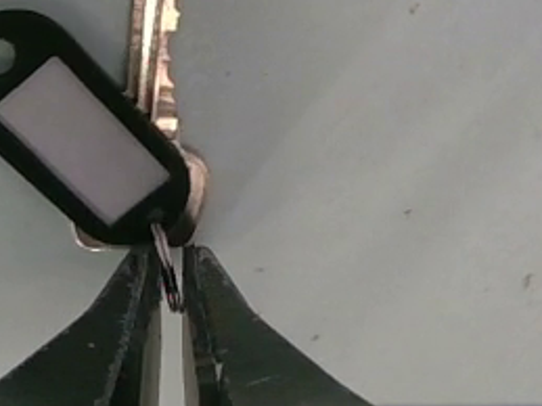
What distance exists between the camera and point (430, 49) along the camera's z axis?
155 millimetres

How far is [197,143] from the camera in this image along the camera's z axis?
148mm

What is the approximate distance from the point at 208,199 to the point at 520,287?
0.275ft

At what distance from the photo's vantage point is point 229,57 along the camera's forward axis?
141mm

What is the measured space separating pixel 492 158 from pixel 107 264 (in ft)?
0.268

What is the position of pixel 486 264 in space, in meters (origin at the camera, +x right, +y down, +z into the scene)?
(0.048, 0.014, 0.190)

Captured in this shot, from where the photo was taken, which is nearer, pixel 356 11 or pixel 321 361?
pixel 356 11

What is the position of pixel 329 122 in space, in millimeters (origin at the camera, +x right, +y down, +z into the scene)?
(11, -15, 156)

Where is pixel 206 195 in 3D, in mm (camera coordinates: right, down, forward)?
(-13, -1, 155)

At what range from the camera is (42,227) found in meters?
0.145

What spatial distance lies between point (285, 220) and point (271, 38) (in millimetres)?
39

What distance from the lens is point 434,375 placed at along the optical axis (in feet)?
0.670

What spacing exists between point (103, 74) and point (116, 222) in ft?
0.093

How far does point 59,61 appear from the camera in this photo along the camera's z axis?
128 mm

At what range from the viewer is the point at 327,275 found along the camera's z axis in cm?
17.6

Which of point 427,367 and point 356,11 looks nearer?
point 356,11

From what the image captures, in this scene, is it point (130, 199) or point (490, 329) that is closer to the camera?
point (130, 199)

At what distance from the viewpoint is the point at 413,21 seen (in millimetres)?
151

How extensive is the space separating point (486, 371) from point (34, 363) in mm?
146

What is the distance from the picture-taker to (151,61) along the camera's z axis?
135 mm

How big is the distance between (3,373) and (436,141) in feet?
0.321
